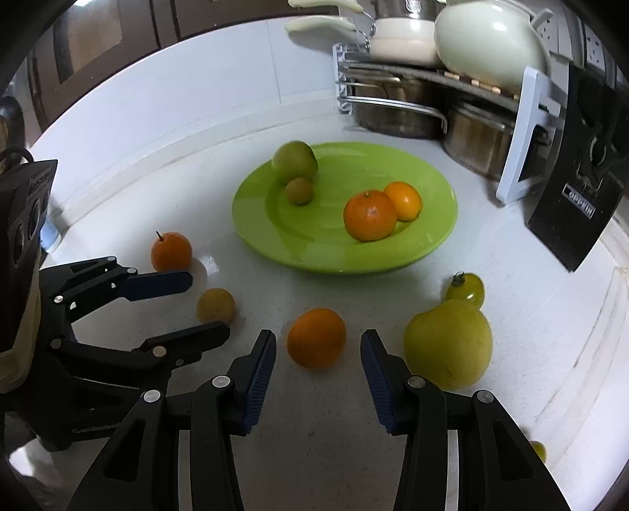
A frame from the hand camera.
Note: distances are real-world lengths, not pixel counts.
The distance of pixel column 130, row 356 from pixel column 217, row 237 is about 16 centimeters.
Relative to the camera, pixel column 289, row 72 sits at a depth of 37 centimeters.
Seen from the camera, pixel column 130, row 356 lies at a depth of 8 centimeters.
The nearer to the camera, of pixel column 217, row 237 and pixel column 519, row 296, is pixel column 519, row 296.
